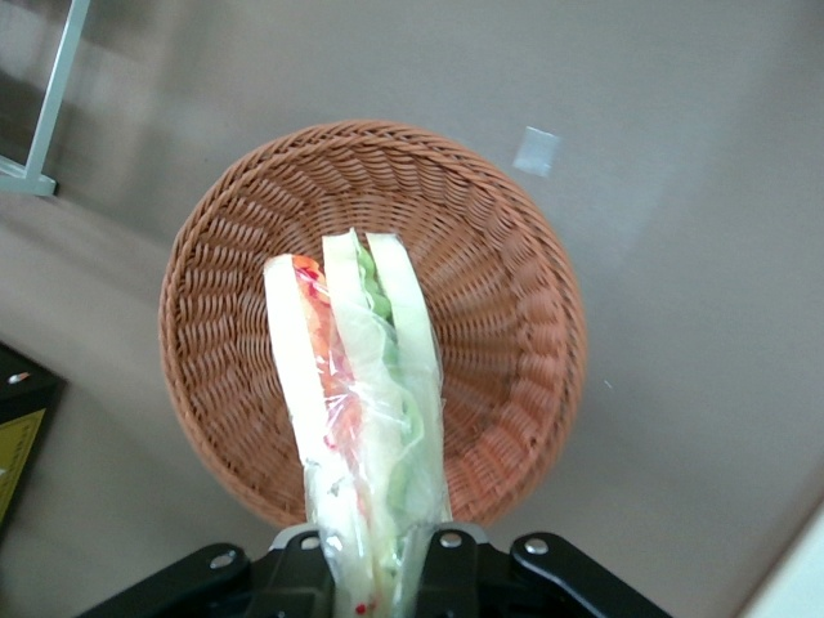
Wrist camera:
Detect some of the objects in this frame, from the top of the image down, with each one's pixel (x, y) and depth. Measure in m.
- clear tape piece: [537, 151], 0.356 m
- light blue metal frame: [27, 178], 0.389 m
- brown wicker basket: [498, 285], 0.360 m
- black and yellow box: [30, 394], 0.399 m

